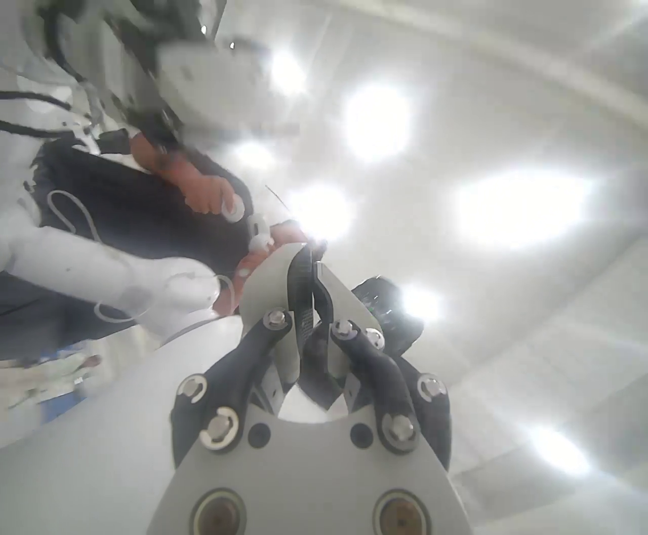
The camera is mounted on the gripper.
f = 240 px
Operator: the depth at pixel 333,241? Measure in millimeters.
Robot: 3808
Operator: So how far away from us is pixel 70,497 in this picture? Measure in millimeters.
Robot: 185
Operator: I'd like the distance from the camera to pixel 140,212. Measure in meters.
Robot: 0.733
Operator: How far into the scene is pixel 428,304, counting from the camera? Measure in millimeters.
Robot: 3018
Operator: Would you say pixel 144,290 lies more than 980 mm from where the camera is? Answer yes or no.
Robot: no
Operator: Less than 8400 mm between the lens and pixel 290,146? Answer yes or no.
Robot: yes
